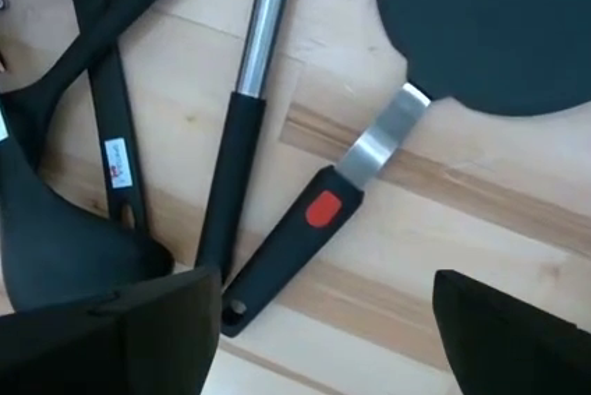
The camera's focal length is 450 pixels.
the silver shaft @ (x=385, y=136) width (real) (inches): 0.7
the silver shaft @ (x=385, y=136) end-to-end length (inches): 2.3
